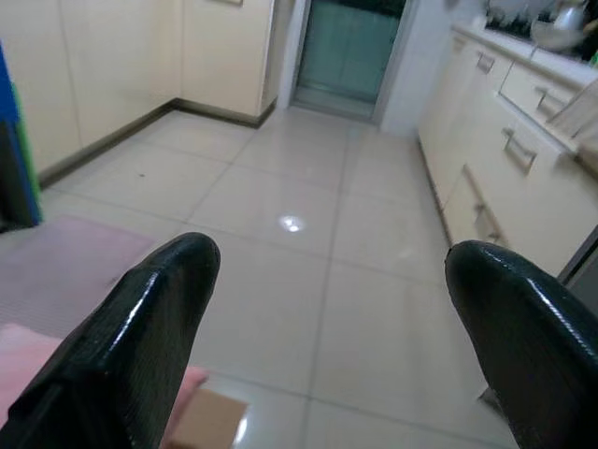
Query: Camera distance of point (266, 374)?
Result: about 37.7 inches
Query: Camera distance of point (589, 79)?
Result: about 34.9 inches
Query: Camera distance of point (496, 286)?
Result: about 3.2 inches
